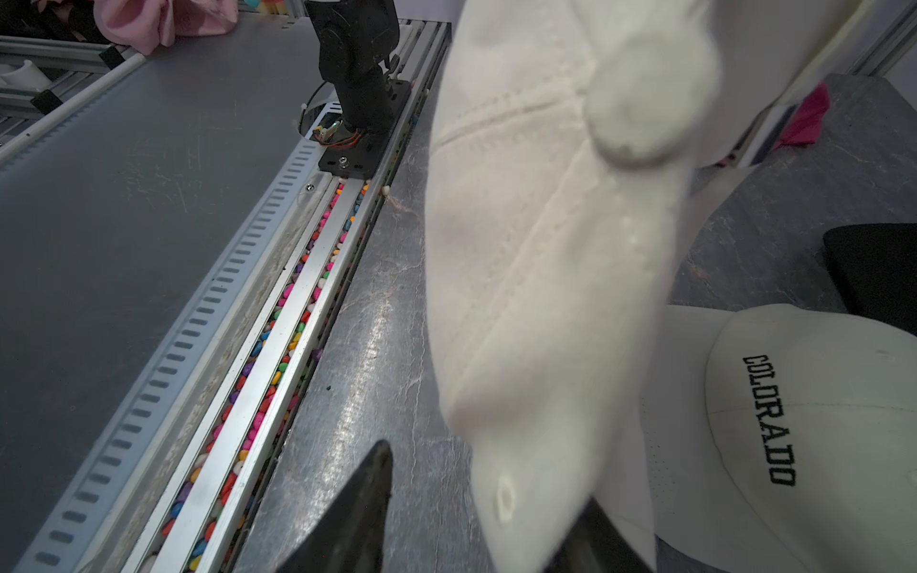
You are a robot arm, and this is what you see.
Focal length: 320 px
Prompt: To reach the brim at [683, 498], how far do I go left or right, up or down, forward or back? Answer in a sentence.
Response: The gripper-frame move from the fingertips to the brim at [683, 498] is 0.155 m right, 0.142 m down and 0.077 m forward.

